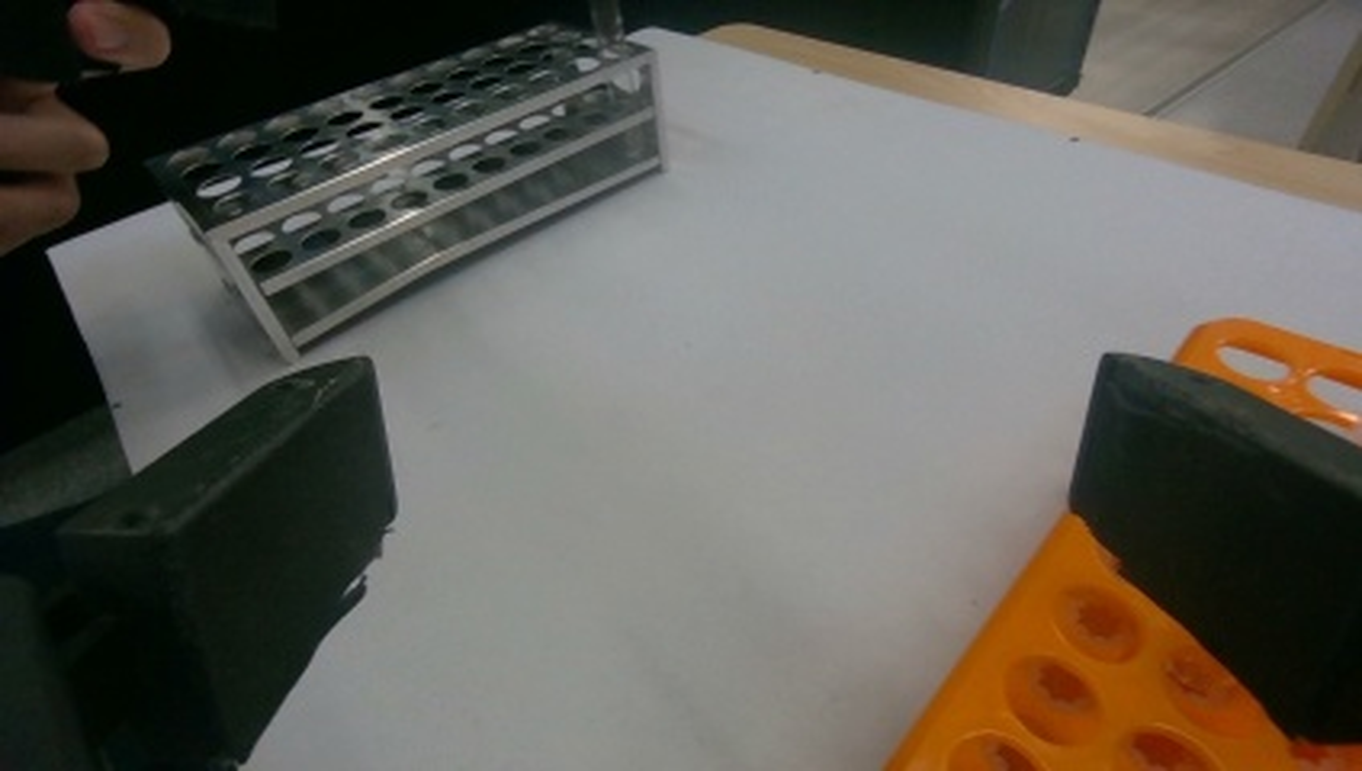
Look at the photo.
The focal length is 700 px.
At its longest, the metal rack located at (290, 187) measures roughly 0.238m.
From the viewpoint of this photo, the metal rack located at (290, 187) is 0.306m away.
